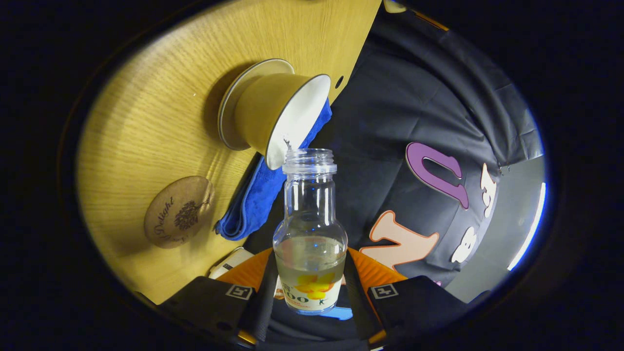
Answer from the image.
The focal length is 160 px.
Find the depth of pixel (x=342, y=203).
Roughly 51.3 cm from the viewpoint.
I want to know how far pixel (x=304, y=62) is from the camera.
16.6 cm, roughly.
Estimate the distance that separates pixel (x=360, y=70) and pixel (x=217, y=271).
Estimated: 81.4 cm.
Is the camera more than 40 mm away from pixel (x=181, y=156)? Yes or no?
yes
